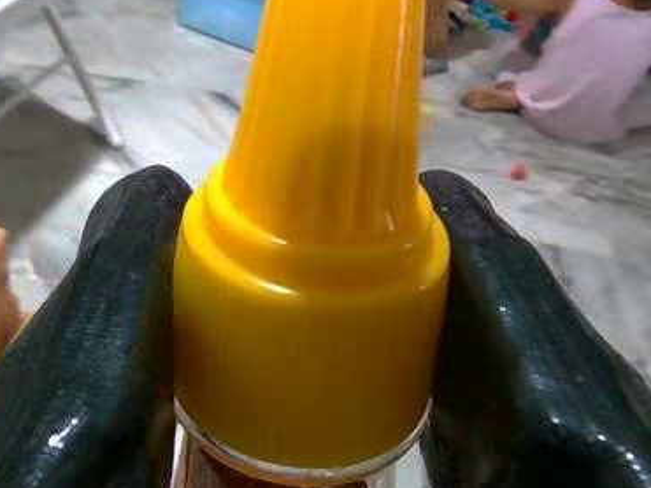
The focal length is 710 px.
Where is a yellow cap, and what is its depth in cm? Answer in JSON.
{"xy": [313, 251], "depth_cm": 6.6}
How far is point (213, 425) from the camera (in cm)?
7.5
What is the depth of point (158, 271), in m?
0.074
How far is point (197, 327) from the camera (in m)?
0.072
